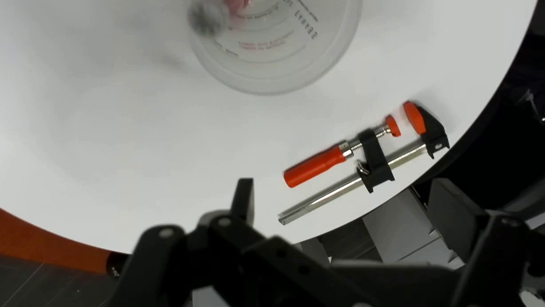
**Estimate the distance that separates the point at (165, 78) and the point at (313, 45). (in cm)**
approx. 15.7 centimeters

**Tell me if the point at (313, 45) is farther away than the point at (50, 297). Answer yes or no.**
no

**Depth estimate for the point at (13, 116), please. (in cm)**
approx. 29.2 centimeters

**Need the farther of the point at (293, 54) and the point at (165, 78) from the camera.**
the point at (165, 78)

